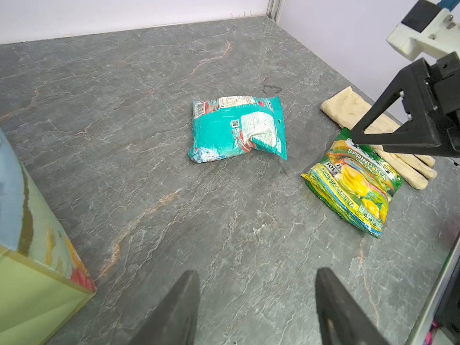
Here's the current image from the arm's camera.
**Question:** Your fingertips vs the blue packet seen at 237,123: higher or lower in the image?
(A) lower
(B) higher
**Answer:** (A)

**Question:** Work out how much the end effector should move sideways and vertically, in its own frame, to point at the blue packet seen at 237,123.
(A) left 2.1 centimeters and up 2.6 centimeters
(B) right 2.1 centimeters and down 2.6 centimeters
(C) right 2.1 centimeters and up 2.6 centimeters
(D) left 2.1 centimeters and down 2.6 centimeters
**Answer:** (D)

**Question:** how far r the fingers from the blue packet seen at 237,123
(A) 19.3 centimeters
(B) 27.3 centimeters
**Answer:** (B)

